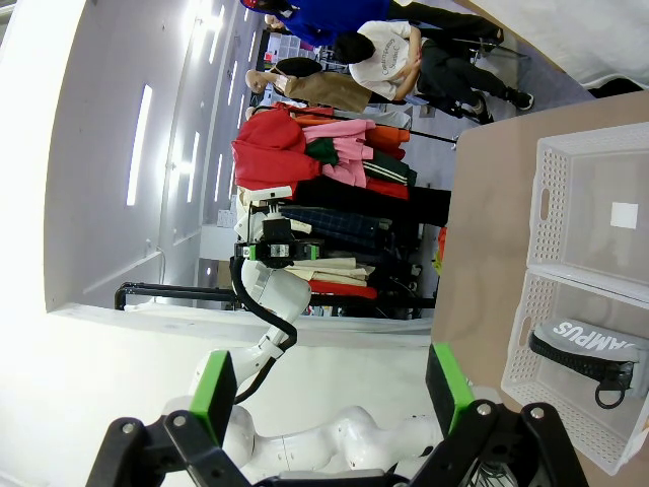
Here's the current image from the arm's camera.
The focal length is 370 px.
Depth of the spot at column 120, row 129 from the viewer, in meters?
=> 2.398 meters
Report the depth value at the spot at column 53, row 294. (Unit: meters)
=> 1.696 meters
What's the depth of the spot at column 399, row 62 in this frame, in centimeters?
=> 189.4 centimeters
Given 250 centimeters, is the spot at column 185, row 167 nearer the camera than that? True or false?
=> false
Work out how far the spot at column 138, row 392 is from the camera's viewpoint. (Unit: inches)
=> 68.5 inches
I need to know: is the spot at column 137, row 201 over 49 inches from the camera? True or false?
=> true
